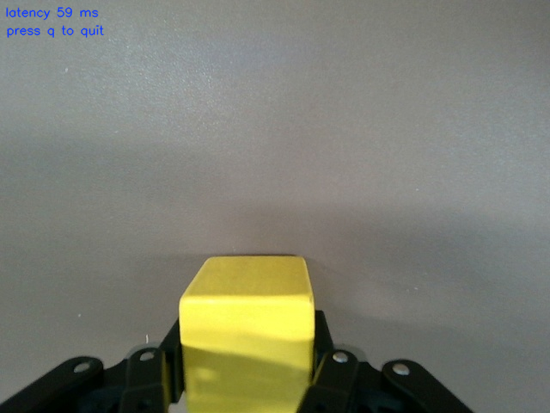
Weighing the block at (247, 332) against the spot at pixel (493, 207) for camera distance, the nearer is the block at (247, 332).
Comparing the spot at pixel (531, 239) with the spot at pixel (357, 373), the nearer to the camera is the spot at pixel (357, 373).
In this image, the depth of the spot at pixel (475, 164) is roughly 15.7 centimetres.
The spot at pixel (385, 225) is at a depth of 16.3 centimetres.
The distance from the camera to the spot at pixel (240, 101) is 15.8 centimetres.
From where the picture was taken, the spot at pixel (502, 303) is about 16.7 centimetres away.
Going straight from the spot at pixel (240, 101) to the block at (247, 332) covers 10.3 centimetres.
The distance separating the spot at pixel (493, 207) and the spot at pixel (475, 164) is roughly 2.3 centimetres.
